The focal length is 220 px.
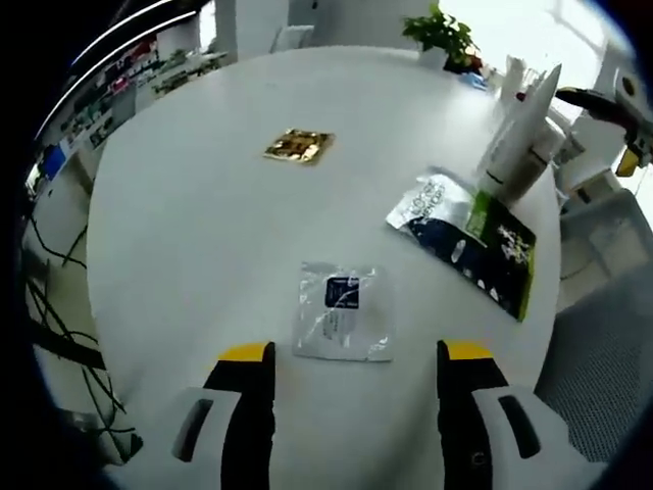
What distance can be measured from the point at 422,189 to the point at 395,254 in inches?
3.32

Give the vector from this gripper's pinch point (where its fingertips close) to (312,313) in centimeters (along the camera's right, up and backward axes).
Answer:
(-2.0, 1.0, -0.9)

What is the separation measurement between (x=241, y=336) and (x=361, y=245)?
0.353 ft

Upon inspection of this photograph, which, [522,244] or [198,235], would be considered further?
[522,244]

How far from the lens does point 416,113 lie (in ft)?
0.985

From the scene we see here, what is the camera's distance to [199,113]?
274mm

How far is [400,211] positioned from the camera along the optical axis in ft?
0.597

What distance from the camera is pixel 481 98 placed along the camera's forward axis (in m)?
0.518

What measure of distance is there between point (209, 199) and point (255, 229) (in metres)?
0.068

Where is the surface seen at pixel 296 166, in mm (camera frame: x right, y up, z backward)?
(-51, 84, -200)

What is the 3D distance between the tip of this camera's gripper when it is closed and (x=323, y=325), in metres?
0.015

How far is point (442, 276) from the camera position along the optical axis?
0.155m

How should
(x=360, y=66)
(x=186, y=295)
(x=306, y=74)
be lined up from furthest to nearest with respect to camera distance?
(x=360, y=66)
(x=306, y=74)
(x=186, y=295)

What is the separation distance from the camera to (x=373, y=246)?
0.163 meters

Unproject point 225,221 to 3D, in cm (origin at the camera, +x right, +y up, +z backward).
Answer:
(-10.4, 2.6, -16.2)

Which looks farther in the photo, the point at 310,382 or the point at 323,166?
the point at 323,166

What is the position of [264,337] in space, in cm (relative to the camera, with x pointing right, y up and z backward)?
(-5.3, -5.4, -12.2)

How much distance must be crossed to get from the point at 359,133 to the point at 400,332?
0.230 m

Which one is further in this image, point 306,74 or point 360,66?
point 360,66

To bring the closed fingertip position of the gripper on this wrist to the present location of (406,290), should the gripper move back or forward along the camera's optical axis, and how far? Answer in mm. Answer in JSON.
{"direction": "forward", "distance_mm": 23}

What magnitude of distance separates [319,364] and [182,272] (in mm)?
128

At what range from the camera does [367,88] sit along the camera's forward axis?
34.7cm

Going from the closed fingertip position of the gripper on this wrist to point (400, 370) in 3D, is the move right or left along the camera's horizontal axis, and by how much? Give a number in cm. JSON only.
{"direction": "right", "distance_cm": 3.6}

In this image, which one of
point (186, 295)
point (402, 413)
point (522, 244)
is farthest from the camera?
point (522, 244)

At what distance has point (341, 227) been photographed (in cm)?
16.8

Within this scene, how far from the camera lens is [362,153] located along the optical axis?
0.220 m
